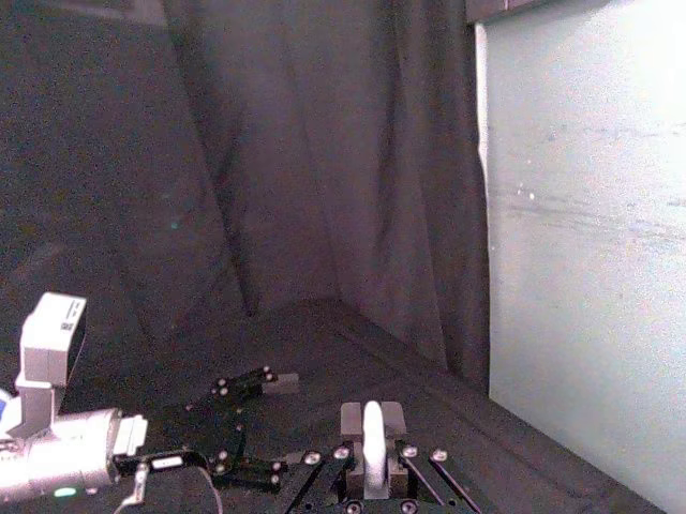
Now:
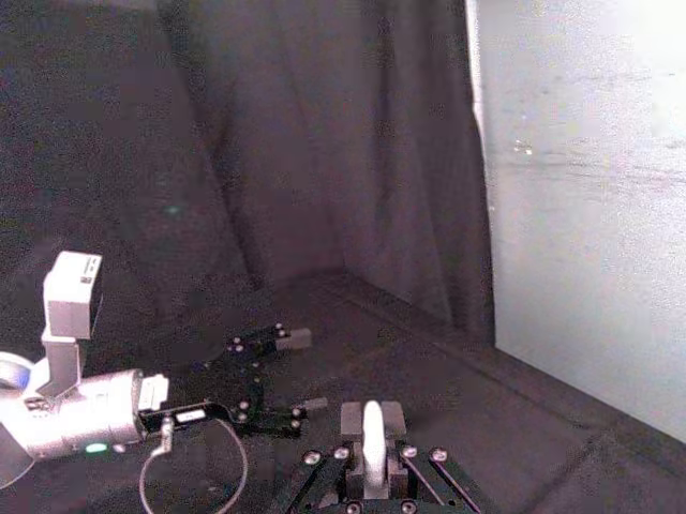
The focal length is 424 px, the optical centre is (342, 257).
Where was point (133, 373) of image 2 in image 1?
[111, 413]
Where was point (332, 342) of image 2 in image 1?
[322, 379]
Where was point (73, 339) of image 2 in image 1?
[48, 385]
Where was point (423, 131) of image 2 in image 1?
[428, 168]
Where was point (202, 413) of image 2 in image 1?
[179, 461]
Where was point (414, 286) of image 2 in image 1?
[409, 321]
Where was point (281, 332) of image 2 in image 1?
[268, 376]
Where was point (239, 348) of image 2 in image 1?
[223, 391]
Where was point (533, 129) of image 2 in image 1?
[536, 174]
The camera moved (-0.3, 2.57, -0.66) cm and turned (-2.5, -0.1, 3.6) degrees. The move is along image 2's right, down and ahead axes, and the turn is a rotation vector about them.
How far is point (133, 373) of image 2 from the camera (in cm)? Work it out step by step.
Match in image 1: (111, 413)
Lens distortion: small
With the camera's turn undone = (111, 413) rotated by (2.5, 0.1, -3.6) degrees = (125, 406)
Parallax in y = 406 − 373 = 33 px
Pixels from centre = 406 − 257 = 149 px
Depth = (focal length × move down − pixels from centre × move ahead) / parallax = (424 × 2.57 − 149 × (-0.66)) / 33 = (1089.68 − (-98.34)) / 33 = 1188.02 / 33 = 36.0 cm
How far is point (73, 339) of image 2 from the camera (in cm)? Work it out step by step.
Match in image 1: (48, 385)
Lens distortion: small
With the camera's turn undone = (48, 385) rotated by (2.5, 0.1, -3.6) degrees = (61, 383)
Parallax in y = 383 − 339 = 44 px
Pixels from centre = 383 − 257 = 126 px
Depth = (focal length × move down − pixels from centre × move ahead) / parallax = (424 × 2.57 − 126 × (-0.66)) / 44 = (1089.68 − (-83.16)) / 44 = 1172.84 / 44 = 26.7 cm
